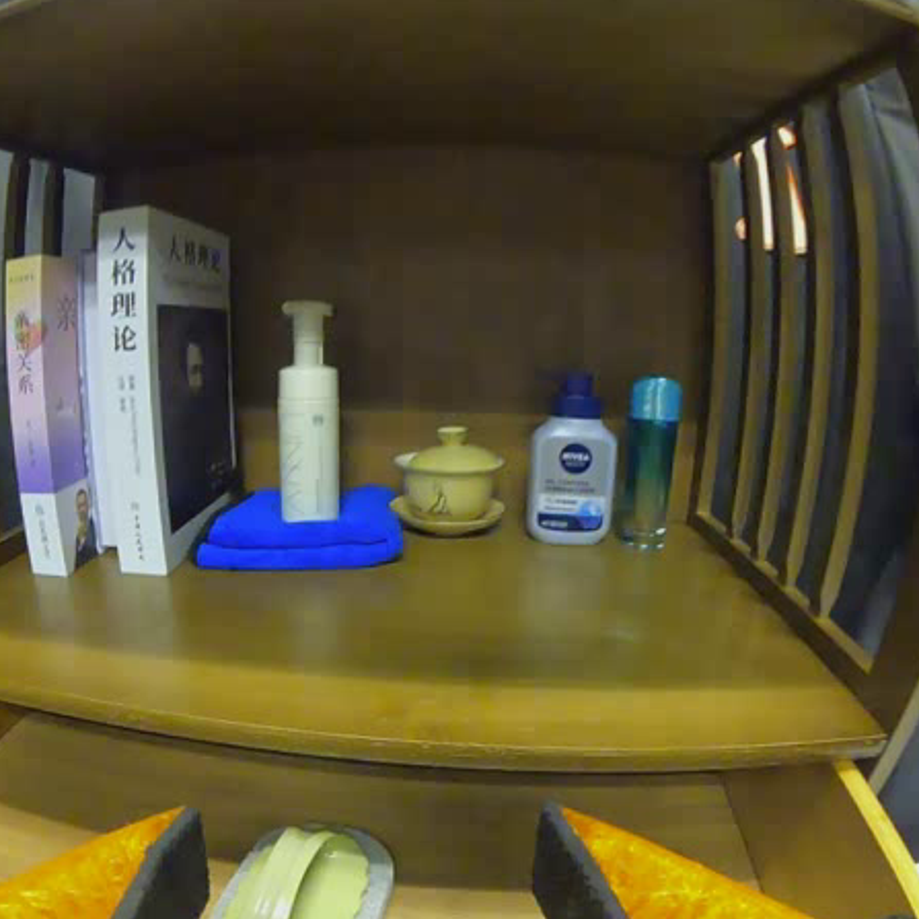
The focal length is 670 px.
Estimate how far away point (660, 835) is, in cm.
31.6
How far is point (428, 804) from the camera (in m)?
0.353
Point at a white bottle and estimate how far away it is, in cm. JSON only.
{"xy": [576, 443], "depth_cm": 44.9}
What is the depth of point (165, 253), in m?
0.369
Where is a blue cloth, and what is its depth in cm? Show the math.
Position in the image: (255, 541)
Endpoints: (207, 535), (400, 524)
Size in the image = √((400 − 207)² + (535 − 524)²) = 193 px
Real size ≈ 12.7 cm
Distance = focal length × real size ÷ size in the image = 670 × 12.7 ÷ 193 = 44.1 cm
